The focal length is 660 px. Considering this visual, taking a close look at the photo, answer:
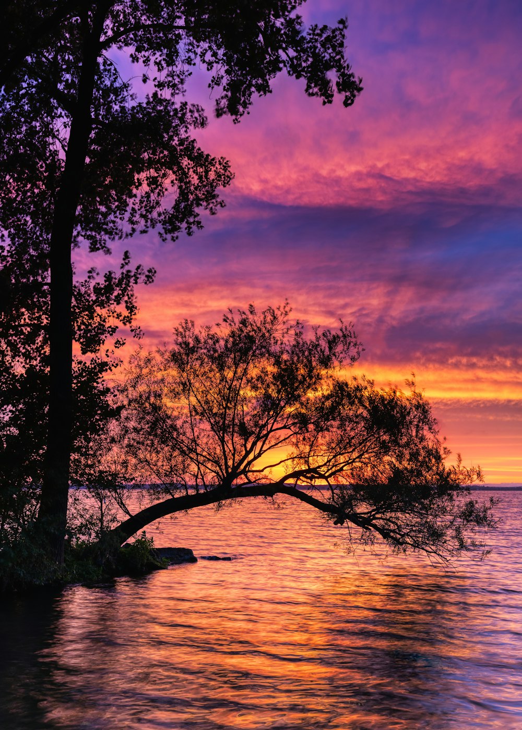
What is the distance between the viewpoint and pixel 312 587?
103 feet

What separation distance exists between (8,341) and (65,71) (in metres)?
10.2

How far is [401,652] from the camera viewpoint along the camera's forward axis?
18.4 m

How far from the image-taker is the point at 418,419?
26.3 meters

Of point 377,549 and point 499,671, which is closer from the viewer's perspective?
point 499,671

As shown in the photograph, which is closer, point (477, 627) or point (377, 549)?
point (477, 627)

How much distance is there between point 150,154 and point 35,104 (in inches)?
177

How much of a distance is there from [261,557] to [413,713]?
110 ft

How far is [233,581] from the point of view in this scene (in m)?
32.4

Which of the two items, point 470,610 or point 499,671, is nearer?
point 499,671

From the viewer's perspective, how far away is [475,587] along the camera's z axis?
33031 mm

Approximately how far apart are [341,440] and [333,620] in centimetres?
689

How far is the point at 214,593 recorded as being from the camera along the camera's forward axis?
28094mm

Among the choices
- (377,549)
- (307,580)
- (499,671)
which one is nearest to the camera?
(499,671)

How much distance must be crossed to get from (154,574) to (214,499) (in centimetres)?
833

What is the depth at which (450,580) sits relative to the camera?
36062mm

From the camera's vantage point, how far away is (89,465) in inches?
1026

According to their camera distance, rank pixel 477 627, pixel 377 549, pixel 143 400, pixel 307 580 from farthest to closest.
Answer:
pixel 377 549
pixel 307 580
pixel 143 400
pixel 477 627

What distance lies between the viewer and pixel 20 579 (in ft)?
73.6

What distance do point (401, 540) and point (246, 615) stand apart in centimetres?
711

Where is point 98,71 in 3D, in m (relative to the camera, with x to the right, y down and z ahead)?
(-6.07, -11.02, 24.69)

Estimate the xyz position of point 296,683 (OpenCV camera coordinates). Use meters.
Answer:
(0.78, 6.93, 14.32)

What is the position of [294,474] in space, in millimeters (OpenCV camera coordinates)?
(1344, 4454, 26719)
